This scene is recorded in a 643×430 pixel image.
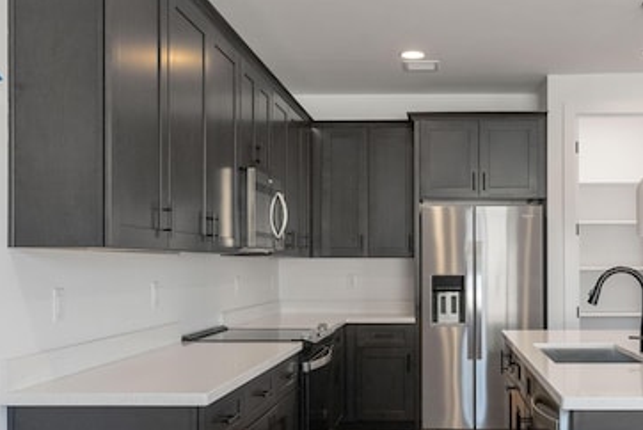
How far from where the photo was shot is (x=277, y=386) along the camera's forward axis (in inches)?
118

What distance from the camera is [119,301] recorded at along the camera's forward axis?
3027mm

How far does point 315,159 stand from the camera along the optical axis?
5.40 meters

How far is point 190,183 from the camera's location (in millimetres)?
2920

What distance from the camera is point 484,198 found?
16.0ft

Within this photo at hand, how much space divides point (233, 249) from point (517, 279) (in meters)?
2.21

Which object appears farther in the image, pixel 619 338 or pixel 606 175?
pixel 606 175

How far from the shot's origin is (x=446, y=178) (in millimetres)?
4937

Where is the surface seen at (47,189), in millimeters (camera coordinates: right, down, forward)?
(-860, -74, 2301)

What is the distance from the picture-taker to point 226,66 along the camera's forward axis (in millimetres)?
3431

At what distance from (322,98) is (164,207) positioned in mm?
3255

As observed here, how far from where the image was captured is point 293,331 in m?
3.99

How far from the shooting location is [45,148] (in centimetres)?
231

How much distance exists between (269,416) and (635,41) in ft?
10.1

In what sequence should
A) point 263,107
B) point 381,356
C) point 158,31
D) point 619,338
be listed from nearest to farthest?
point 158,31 → point 619,338 → point 263,107 → point 381,356

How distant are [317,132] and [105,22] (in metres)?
3.20

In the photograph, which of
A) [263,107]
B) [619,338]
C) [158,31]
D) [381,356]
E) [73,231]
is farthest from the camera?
[381,356]

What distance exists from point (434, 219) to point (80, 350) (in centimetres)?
282

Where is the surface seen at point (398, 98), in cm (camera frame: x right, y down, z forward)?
(65, -95, 556)

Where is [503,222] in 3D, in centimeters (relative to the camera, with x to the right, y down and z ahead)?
(131, 5, 472)

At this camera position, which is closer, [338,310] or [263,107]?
[263,107]

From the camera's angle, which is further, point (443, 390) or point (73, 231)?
point (443, 390)

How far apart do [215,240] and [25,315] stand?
0.98m
